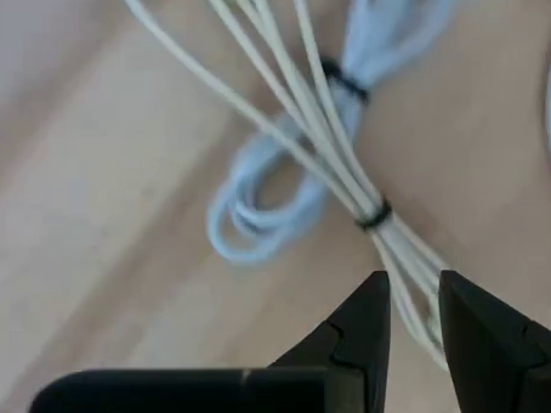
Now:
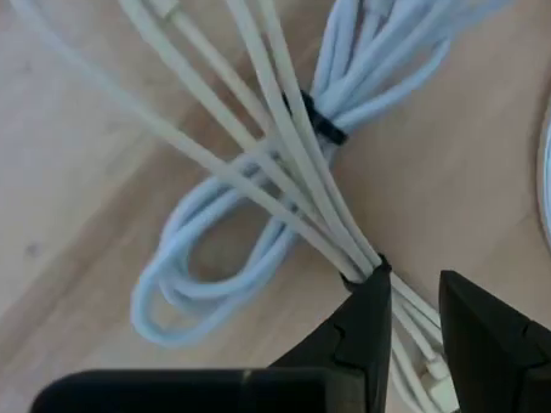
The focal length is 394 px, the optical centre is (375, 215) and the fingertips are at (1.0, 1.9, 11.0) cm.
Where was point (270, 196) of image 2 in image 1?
[304, 150]
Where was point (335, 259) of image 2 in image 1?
[350, 206]
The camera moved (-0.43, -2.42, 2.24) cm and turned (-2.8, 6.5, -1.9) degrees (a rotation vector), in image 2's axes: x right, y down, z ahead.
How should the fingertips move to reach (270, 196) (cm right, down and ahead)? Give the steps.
Same point in image 1: (304, 150)
Lens distortion: small
Corrected for the turn = (304, 150) rotated by (2.8, -6.5, 1.9) degrees = (258, 125)
Shift in y = 125 - 196 = -71 px
Pixels from centre = 125 - 215 = -90 px
Depth = (focal length * move down - pixels from centre * move ahead) / shift = (394 * (-2.42) - (-90) * 2.24) / (-71) = (-953.48 - (-201.6)) / (-71) = -751.88 / (-71) = 10.6 cm
Right of the camera = (x - centre x) * depth / focal length = (270 - 375) * 10.6 / 394 = -2.8 cm
Down from the camera = (y - centre y) * depth / focal length = (196 - 215) * 10.6 / 394 = -0.5 cm
Offset = (right, down, depth) - fingertips = (-2.8, -0.5, 10.6) - (1.0, 1.9, 11.0) = (-3.8, -2.4, -0.4) cm
If I closed now, would that point be between the fingertips? no
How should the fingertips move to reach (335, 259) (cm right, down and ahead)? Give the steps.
Same point in image 1: (350, 206)
Lens distortion: small
Corrected for the turn = (350, 206) rotated by (2.8, -6.5, 1.9) degrees = (305, 185)
Shift in y = 185 - 259 = -74 px
Pixels from centre = 185 - 215 = -30 px
Depth = (focal length * move down - pixels from centre * move ahead) / shift = (394 * (-2.42) - (-30) * 2.24) / (-74) = (-953.48 - (-67.2)) / (-74) = -886.28 / (-74) = 12.0 cm
Right of the camera = (x - centre x) * depth / focal length = (335 - 375) * 12.0 / 394 = -1.2 cm
Down from the camera = (y - centre y) * depth / focal length = (259 - 215) * 12.0 / 394 = 1.3 cm
Offset = (right, down, depth) - fingertips = (-1.2, 1.3, 12.0) - (1.0, 1.9, 11.0) = (-2.2, -0.6, 1.0) cm
If I closed now, would that point be between the fingertips? maybe
